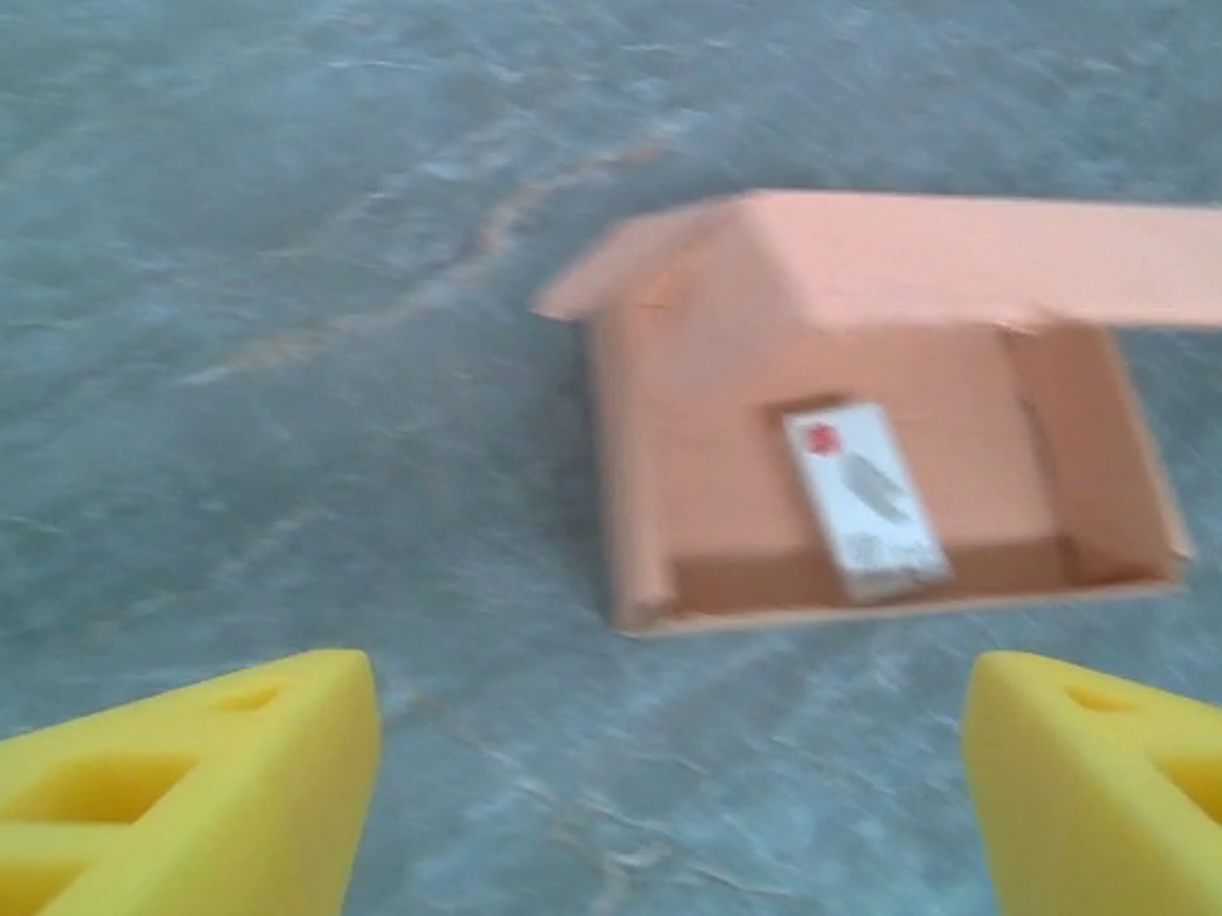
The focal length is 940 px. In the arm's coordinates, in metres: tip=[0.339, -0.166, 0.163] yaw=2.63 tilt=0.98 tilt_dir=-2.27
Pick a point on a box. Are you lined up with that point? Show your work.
Box: pixel (907, 264)
Where the gripper would land if it went straight down: (509, 791)
Offset right in the image ≈ 0.040 m
Offset up in the image ≈ 0.065 m
Image right, in the arm's axes = (cos(yaw), sin(yaw)) = (cos(2.63), sin(2.63)) = (-0.872, 0.490)
Image up, in the arm's axes = (-sin(yaw), cos(yaw)) = (-0.490, -0.872)
Move = offset right * image right + offset up * image up = 0.040 * (-0.872, 0.490) + 0.065 * (-0.490, -0.872) = (-0.067, -0.037) m
New position = tip + move = (0.339, -0.166) + (-0.067, -0.037) = (0.272, -0.203) m
Length of the move = sqrt((-0.067)^2 + (-0.037)^2) = 0.077 m
Lined up (within 0.02 m)? 0.077 >= 0.02, so no
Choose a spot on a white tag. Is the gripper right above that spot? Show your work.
White tag: pixel (864, 497)
Where the gripper would land if it went straight down: (509, 791)
Offset right in the image ≈ 0.092 m
Offset up in the image ≈ 0.076 m
Image right, in the arm's axes = (cos(yaw), sin(yaw)) = (cos(2.63), sin(2.63)) = (-0.872, 0.490)
Image up, in the arm's axes = (-sin(yaw), cos(yaw)) = (-0.490, -0.872)
Move = offset right * image right + offset up * image up = 0.092 * (-0.872, 0.490) + 0.076 * (-0.490, -0.872) = (-0.117, -0.021) m
New position = tip + move = (0.339, -0.166) + (-0.117, -0.021) = (0.222, -0.187) m
Length of the move = sqrt((-0.117)^2 + (-0.021)^2) = 0.119 m
Lined up (within 0.02 m)? 0.119 >= 0.02, so no
